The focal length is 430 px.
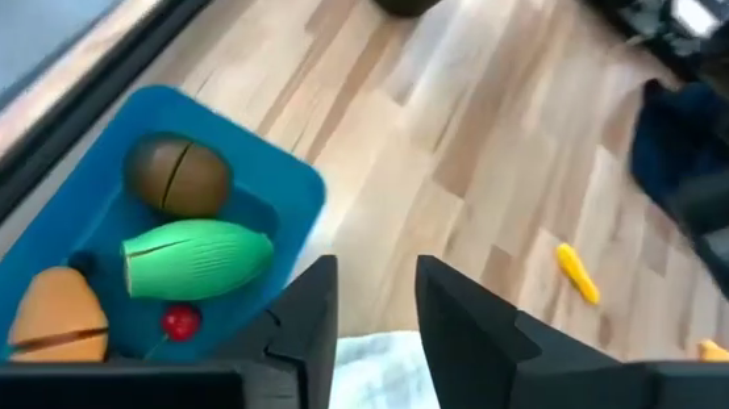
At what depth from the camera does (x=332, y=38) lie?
38.3 cm

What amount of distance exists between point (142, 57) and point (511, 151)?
1.130ft

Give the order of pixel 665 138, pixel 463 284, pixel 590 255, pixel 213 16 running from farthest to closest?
pixel 665 138
pixel 590 255
pixel 213 16
pixel 463 284

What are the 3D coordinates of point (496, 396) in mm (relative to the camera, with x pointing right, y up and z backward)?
(20, -29, -65)

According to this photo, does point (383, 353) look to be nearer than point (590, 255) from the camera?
Yes

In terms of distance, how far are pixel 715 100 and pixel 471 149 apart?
1.038 feet

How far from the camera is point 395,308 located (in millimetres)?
341

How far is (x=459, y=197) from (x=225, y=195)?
0.217 meters

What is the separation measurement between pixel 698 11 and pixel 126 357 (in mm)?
827

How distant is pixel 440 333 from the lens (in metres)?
0.087

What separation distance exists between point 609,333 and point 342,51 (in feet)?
1.240

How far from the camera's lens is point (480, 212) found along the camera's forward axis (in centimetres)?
40.4

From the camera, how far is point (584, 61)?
0.537 metres

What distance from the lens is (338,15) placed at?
393 millimetres

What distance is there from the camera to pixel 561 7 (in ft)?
1.789

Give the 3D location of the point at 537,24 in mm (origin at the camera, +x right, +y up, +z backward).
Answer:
(206, 215, -515)

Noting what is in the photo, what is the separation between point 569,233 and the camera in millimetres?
446

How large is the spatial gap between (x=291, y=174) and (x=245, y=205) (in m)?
0.056

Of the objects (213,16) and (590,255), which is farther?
(590,255)

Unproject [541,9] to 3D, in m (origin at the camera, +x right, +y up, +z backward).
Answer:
(0.215, 0.238, -0.526)

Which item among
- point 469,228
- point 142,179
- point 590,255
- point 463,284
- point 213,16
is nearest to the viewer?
point 463,284

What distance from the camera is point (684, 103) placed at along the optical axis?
0.522 metres

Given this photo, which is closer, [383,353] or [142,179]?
[142,179]
